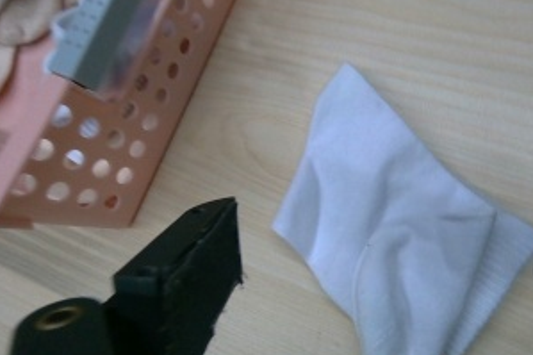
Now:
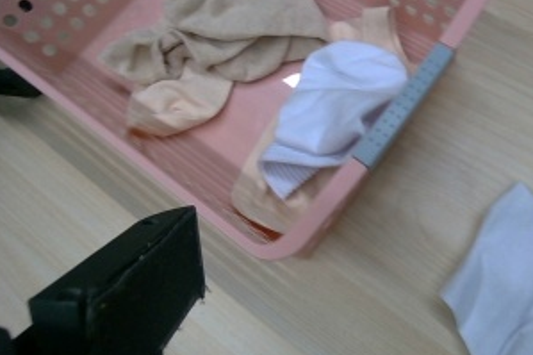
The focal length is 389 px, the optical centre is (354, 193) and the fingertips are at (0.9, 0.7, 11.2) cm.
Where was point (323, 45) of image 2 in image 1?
out of view
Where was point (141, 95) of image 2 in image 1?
out of view
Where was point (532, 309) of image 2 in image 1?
[383, 214]
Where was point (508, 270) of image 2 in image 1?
[347, 172]
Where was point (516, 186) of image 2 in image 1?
[340, 69]
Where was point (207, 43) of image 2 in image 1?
out of view
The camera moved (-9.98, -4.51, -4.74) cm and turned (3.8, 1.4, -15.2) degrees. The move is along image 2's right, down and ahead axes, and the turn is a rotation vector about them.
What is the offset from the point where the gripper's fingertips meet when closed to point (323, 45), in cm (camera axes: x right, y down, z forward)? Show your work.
Match in image 1: out of view, so can't triangulate
Depth ≈ 29.4 cm
Right of the camera = (x − centre x) × depth ÷ focal length = (323 − 354) × 29.4 ÷ 389 = -2.3 cm
Down from the camera = (y − centre y) × depth ÷ focal length = (45 − 193) × 29.4 ÷ 389 = -11.2 cm
Offset = (right, down, depth) − fingertips = (-2.3, -11.2, 29.4) − (0.9, 0.7, 11.2) = (-3.2, -11.9, 18.2) cm
If I closed now, would that point be between the fingertips? no
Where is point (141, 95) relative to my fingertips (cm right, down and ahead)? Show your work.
Match in image 1: out of view, so can't triangulate
Depth ≈ 29.5 cm
Right of the camera ≈ -16.3 cm
Down from the camera ≈ -7.5 cm
Offset = (right, down, depth) − fingertips = (-16.3, -7.5, 29.5) − (0.9, 0.7, 11.2) = (-17.2, -8.2, 18.3) cm
If I closed now, would that point be between the fingertips? no
